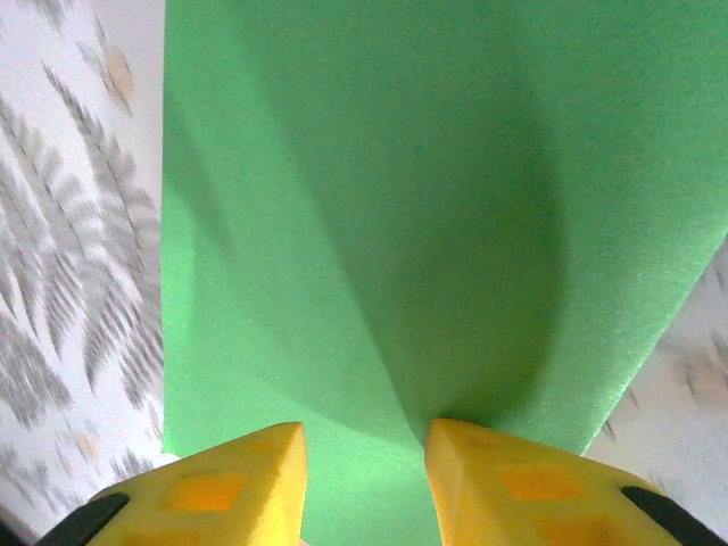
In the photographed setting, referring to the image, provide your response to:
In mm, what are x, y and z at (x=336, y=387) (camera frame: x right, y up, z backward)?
(-7, -25, -98)

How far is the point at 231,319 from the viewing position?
10.7 centimetres

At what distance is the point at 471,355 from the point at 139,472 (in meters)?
0.140

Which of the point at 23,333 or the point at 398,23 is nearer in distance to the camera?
the point at 398,23

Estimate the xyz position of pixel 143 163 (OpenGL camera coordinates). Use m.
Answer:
(-0.054, 0.026, -0.106)

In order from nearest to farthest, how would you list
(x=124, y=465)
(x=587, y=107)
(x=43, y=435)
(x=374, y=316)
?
1. (x=587, y=107)
2. (x=374, y=316)
3. (x=124, y=465)
4. (x=43, y=435)

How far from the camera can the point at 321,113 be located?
0.255 ft

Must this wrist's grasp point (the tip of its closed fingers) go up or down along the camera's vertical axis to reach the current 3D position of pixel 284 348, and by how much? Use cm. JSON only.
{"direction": "up", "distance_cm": 1.8}

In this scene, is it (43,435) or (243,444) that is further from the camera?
(43,435)

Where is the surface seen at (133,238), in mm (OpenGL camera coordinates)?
(-62, 9, -117)

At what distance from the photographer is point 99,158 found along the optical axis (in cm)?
11.3

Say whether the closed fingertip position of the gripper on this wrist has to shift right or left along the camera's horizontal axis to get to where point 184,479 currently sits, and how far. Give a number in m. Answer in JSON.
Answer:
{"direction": "left", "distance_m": 0.029}

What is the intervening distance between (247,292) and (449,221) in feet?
0.168

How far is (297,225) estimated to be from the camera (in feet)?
0.289

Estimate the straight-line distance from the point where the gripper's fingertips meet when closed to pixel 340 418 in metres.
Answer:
0.011

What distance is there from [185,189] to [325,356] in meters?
0.049

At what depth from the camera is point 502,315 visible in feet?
0.246

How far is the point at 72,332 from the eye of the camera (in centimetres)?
14.8

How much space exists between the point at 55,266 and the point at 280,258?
93 millimetres

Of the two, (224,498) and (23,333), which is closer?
(224,498)

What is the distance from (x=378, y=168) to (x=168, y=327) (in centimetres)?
7.8

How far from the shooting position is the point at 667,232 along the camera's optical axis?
0.201 feet

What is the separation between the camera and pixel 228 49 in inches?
3.24

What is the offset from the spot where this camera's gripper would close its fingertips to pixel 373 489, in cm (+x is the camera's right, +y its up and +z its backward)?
(0.0, -1.6, -1.2)

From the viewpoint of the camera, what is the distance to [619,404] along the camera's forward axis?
0.073m

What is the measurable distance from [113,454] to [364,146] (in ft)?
0.513

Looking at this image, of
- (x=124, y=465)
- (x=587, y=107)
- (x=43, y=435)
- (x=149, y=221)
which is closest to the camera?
(x=587, y=107)
